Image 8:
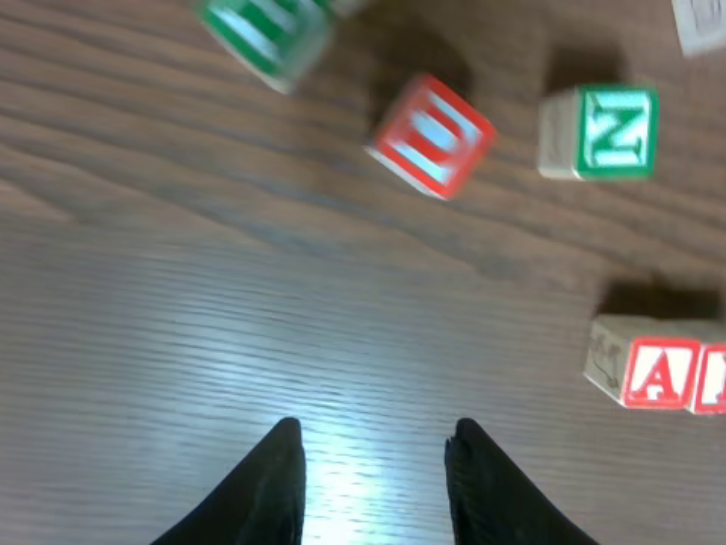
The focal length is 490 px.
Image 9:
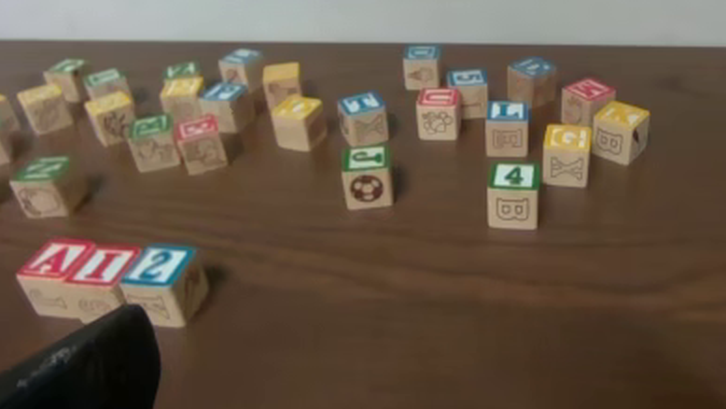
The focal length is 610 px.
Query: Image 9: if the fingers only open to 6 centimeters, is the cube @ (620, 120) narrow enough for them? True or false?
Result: true
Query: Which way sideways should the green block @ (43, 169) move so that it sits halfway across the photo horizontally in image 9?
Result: right
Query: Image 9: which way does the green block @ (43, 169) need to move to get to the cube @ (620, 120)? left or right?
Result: right
